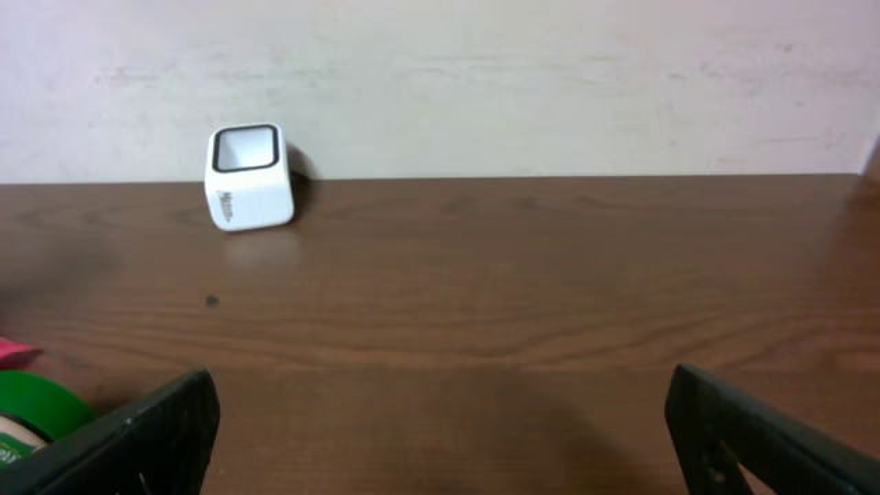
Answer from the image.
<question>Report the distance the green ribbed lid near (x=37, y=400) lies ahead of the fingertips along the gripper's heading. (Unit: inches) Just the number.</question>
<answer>4.0</answer>
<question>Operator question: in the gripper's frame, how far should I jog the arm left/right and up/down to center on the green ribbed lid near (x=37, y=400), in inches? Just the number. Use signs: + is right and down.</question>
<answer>(-8.2, 3.9)</answer>
